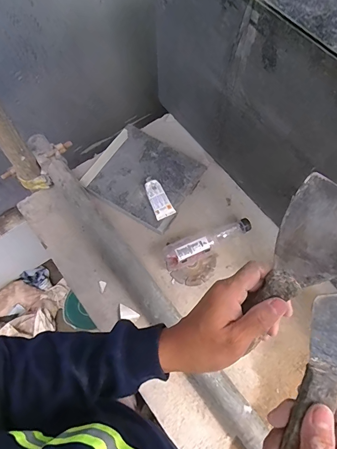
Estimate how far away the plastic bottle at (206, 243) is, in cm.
70.2
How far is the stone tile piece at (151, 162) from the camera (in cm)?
78.3
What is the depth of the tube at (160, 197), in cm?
75.0
